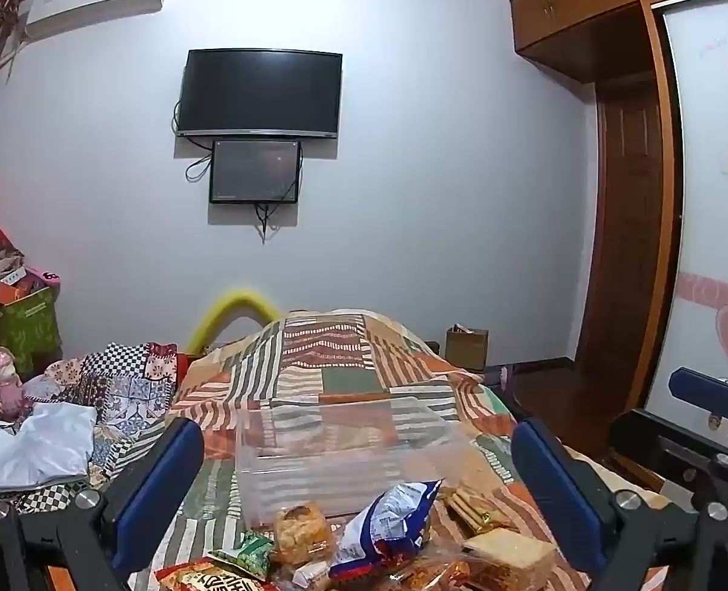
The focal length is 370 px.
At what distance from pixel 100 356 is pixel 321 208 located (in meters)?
1.155

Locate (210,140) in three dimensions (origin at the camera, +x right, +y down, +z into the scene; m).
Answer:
(-0.692, -0.715, 1.489)

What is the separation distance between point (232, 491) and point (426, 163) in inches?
68.89

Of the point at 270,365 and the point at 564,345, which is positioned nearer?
the point at 270,365

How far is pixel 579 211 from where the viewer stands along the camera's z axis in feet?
7.029

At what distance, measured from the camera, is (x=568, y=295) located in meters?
2.263

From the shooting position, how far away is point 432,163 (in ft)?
5.923

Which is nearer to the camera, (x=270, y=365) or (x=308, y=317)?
(x=270, y=365)

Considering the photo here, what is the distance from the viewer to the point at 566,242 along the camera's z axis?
2162 mm

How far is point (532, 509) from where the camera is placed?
339 millimetres

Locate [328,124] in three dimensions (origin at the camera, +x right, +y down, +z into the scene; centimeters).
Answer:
(-16.1, -78.4, 156.6)

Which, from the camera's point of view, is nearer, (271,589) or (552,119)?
(271,589)

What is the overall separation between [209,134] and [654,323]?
6.569 feet

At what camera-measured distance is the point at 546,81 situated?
188.3 centimetres

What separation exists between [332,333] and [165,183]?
1212 millimetres

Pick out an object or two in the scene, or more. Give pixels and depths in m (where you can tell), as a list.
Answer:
- wrapped sandwich cake (509, 562): 0.222 m
- blue-white bag (389, 523): 0.250 m
- TV (260, 94): 1.448 m
- clear plastic box (352, 457)

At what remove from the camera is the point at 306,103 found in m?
1.517

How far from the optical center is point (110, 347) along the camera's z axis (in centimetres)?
97.9
